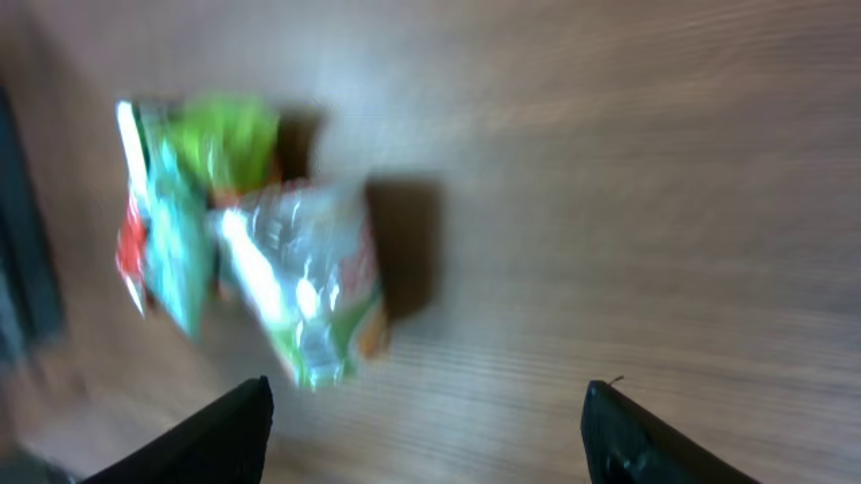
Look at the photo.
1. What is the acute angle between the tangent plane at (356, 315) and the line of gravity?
Approx. 20°.
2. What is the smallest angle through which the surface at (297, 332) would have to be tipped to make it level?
Approx. 26°.
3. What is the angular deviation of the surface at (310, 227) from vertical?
Approx. 46°.
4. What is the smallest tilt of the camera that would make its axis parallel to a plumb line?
Approx. 31°.
